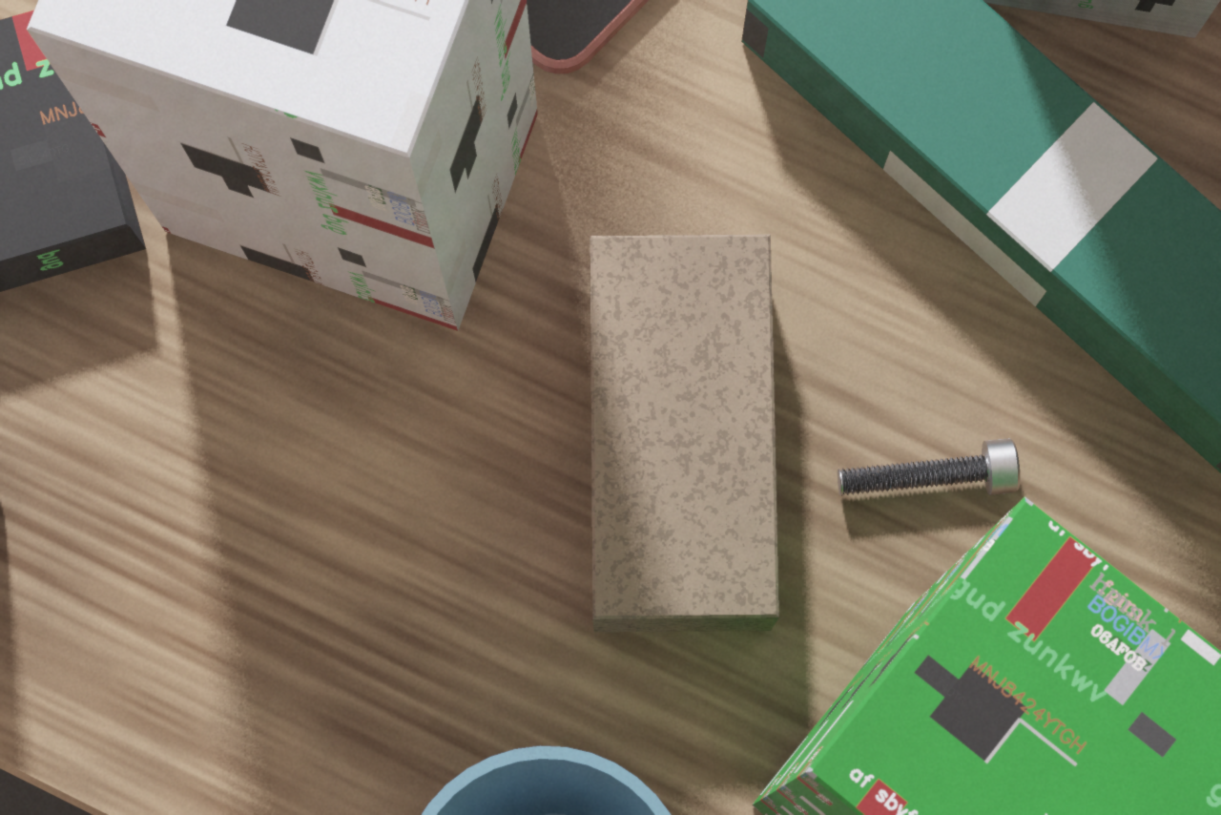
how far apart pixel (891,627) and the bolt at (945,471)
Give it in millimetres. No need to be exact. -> 46 millimetres.
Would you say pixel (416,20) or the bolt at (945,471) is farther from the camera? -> The bolt at (945,471).
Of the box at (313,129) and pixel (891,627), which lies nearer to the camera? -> The box at (313,129).
